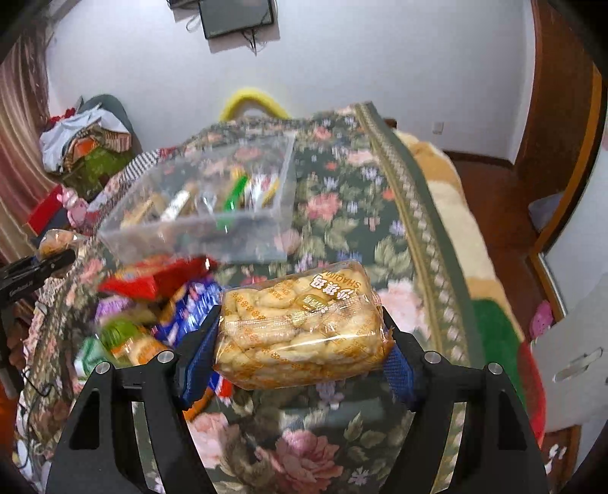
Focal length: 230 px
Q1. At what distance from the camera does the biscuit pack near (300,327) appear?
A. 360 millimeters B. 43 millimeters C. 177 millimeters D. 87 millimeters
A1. D

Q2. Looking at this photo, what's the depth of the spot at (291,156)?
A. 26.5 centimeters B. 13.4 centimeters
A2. A

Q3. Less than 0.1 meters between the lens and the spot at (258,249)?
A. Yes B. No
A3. B

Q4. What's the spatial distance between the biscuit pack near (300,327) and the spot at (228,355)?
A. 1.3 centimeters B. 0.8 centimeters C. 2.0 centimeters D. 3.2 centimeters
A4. D

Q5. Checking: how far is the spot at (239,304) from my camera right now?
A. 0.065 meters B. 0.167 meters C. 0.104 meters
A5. C

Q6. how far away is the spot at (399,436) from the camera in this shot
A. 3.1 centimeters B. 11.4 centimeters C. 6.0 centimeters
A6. B

